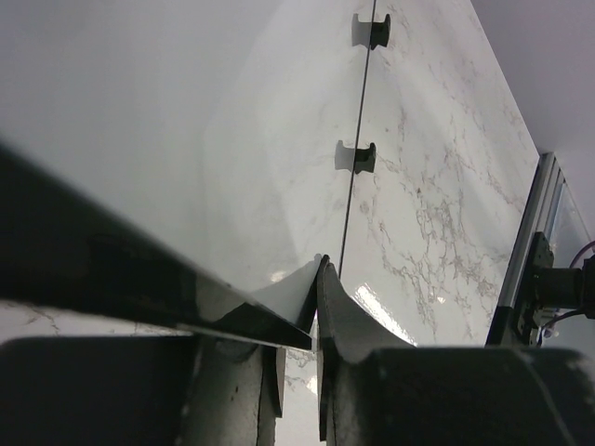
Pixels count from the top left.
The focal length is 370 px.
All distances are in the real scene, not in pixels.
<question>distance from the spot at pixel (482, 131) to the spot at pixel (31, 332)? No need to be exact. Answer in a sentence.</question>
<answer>I get 23 inches.</answer>
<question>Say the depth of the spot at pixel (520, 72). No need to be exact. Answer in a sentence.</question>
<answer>Its depth is about 26 inches.</answer>
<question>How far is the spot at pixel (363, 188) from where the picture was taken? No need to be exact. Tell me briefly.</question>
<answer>Depth: 14 inches.</answer>
